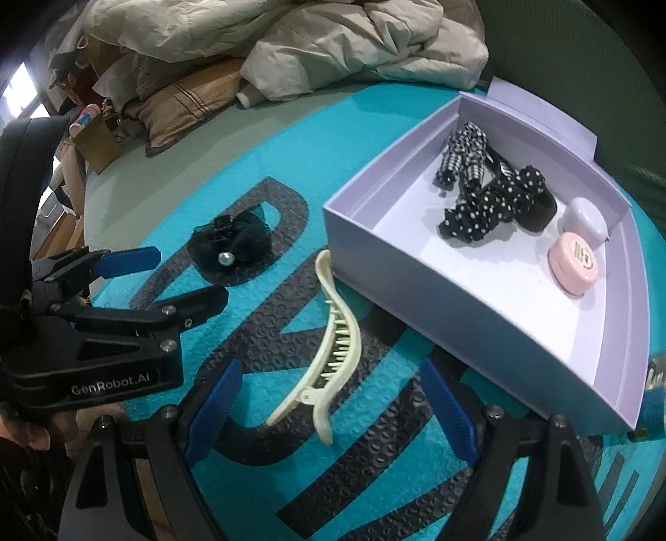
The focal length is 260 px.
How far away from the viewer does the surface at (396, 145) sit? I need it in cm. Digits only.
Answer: 13.6
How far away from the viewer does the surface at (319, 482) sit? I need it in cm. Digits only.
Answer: 11.3
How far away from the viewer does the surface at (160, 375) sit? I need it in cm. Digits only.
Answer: 8.3
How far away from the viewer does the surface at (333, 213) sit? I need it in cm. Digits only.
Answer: 11.2
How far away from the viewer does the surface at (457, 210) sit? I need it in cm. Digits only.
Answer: 15.0
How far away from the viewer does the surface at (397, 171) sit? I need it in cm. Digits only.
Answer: 15.7
